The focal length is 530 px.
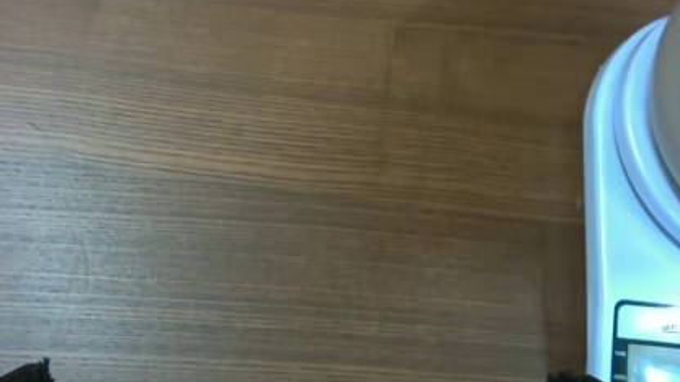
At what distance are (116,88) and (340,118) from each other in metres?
0.117

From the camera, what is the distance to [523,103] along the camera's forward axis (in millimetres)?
291

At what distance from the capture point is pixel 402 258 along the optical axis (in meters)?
0.261

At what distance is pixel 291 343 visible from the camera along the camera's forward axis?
0.244m

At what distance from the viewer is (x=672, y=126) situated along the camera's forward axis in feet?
0.707

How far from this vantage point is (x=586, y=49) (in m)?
0.304

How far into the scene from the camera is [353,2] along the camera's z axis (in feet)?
0.982

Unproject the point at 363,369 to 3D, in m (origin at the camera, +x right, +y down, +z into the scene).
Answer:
(0.011, 0.083, 0.244)

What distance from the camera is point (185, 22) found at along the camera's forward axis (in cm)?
28.6

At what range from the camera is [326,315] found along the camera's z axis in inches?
9.82

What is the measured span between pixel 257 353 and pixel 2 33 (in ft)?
0.706

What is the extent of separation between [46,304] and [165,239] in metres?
0.062

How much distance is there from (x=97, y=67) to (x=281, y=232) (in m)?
0.131

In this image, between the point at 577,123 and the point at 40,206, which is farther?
the point at 577,123

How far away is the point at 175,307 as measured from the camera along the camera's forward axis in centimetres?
24.4

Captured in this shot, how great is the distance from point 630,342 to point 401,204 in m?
0.120

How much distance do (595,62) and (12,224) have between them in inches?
12.48

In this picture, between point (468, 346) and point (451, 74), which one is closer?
point (468, 346)

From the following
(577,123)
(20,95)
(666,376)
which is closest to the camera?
(666,376)

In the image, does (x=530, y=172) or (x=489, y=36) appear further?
(x=489, y=36)

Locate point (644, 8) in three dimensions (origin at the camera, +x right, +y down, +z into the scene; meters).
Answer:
(0.175, -0.105, 0.316)

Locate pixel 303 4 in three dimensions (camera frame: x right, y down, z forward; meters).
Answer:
(-0.021, -0.103, 0.296)

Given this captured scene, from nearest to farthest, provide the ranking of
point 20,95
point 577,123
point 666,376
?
1. point 666,376
2. point 20,95
3. point 577,123
